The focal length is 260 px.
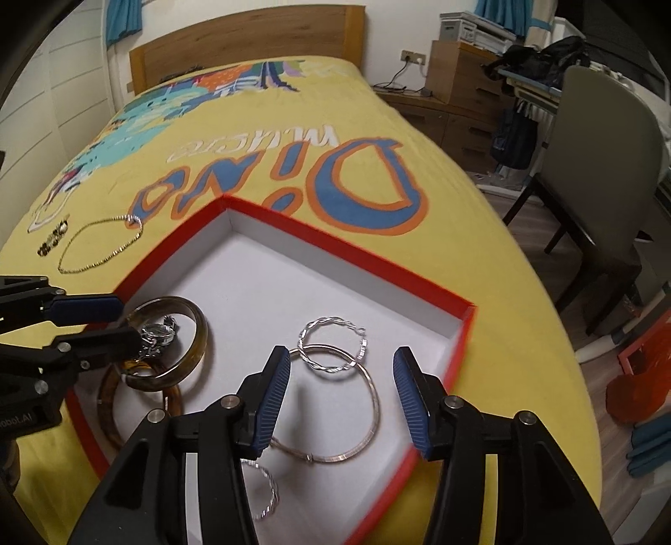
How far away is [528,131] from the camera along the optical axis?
950 millimetres

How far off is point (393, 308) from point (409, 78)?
6.001 feet

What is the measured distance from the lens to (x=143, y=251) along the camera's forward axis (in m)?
0.195

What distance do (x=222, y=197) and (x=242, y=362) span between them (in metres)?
0.131

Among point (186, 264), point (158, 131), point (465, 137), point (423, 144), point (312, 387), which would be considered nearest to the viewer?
point (312, 387)

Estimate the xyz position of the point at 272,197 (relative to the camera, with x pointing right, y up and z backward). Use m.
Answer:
(-0.065, 0.084, -0.228)

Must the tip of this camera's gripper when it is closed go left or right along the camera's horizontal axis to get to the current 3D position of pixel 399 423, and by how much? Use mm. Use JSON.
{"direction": "right", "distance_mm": 30}

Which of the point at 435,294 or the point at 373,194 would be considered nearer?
the point at 435,294

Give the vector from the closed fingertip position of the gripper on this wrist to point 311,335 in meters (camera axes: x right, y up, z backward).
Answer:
(-0.020, 0.006, -0.026)

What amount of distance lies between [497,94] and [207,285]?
1.704m

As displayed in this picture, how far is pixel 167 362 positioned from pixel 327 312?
0.373ft

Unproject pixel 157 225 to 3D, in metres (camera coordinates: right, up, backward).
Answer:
(-0.195, 0.064, -0.217)

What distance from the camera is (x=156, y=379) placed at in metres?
0.113

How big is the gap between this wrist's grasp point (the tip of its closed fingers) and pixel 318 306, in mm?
48

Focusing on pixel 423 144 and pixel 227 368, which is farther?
pixel 423 144

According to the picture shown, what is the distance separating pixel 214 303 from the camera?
0.547ft

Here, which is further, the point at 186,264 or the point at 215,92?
the point at 215,92

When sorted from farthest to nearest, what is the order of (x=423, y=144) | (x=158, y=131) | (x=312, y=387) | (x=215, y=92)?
(x=215, y=92) > (x=158, y=131) > (x=423, y=144) > (x=312, y=387)

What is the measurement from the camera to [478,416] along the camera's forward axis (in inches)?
2.60

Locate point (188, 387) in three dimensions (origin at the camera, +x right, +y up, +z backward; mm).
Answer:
(-94, -63, -131)

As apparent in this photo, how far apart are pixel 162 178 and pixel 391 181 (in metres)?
0.304

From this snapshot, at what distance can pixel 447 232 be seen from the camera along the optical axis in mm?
225

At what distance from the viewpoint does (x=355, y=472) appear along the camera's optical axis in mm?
108

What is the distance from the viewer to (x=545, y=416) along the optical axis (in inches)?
4.70

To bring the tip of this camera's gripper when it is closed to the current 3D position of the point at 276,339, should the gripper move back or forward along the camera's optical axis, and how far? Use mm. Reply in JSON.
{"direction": "forward", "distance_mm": 24}

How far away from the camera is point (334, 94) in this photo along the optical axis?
64.8 cm

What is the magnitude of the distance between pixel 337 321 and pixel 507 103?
5.652 feet
